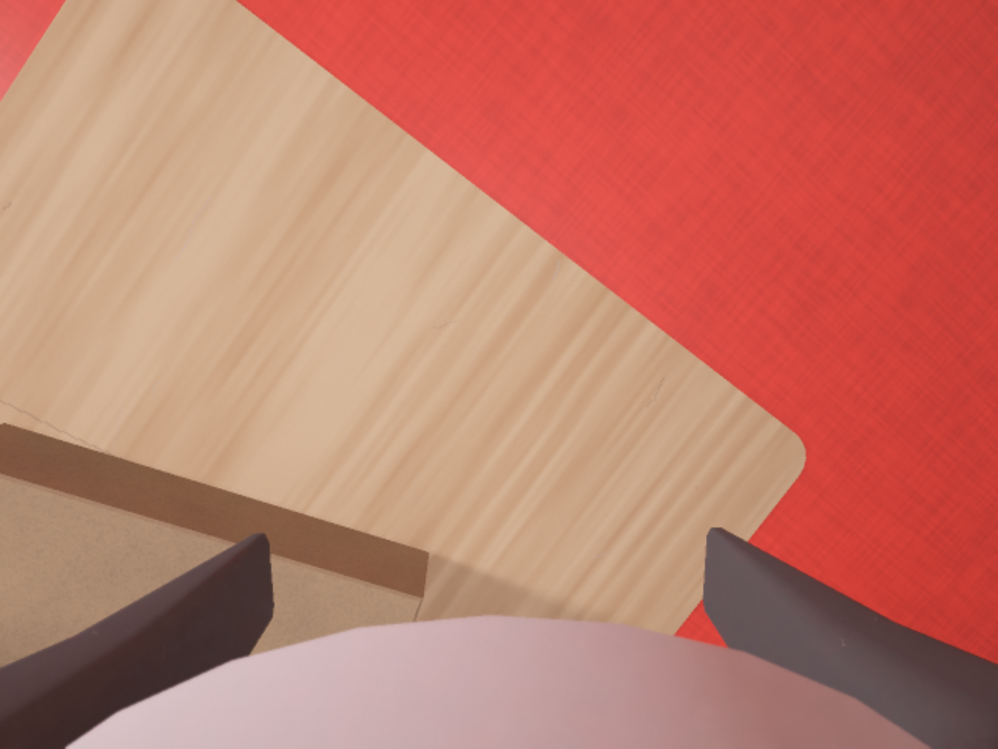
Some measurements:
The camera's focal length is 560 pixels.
[INFO] left-right and up-down from the tool axis to the spot at 279,220: Left by 6.4 centimeters / up by 7.0 centimeters
[INFO] the spot at 986,603 left/right of gripper: Right
[INFO] fingertip-to-spot at 568,429 displacement: Right by 2.6 centimeters / up by 0.3 centimeters / forward by 8.5 centimeters
[INFO] Vertical gripper aim correction toward the spot at 986,603 (wrist cam): Down
[INFO] tool tip to the spot at 986,603 along axis: 9.0 centimeters
